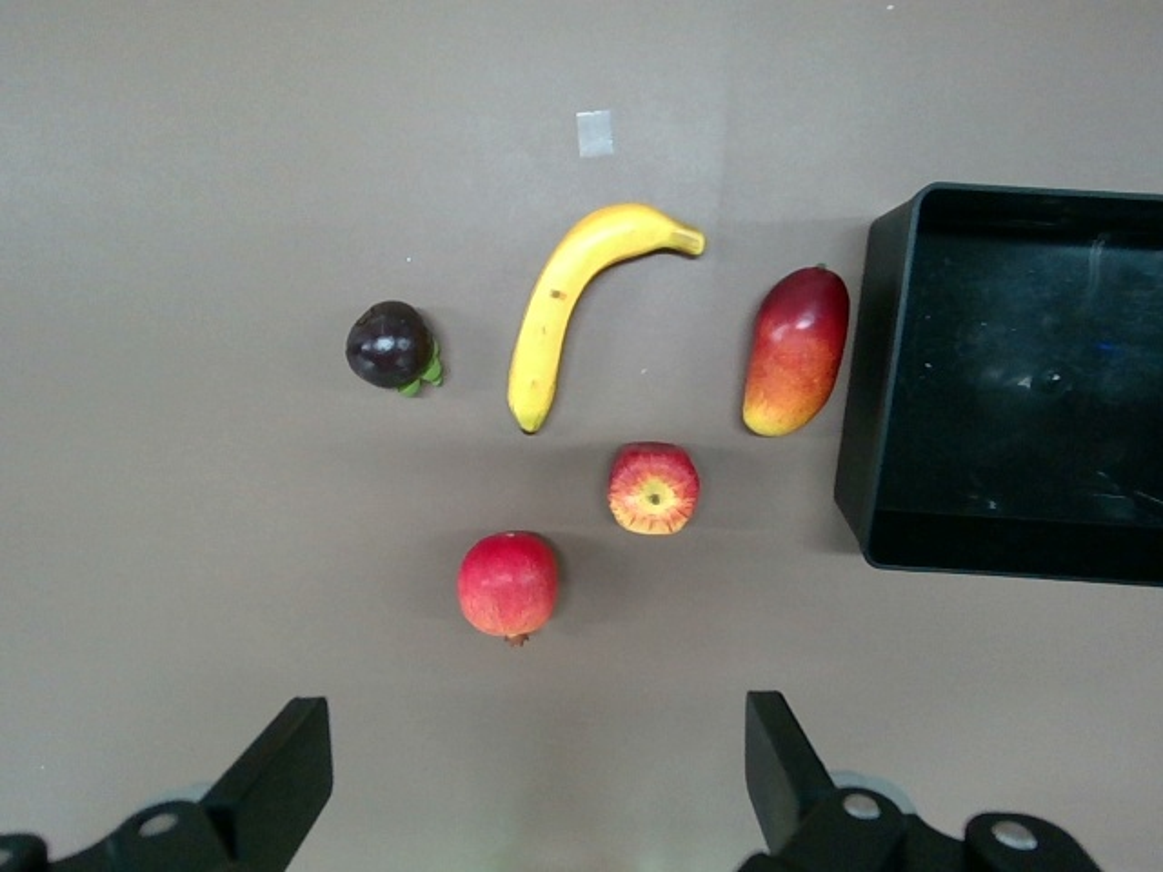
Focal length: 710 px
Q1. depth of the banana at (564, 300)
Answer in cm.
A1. About 49.4 cm.

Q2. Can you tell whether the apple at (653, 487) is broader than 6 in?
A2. No.

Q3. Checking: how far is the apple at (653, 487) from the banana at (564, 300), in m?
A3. About 0.145 m.

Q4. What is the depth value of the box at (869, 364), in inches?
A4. About 18.7 in.

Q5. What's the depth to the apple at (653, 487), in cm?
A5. About 49.4 cm.

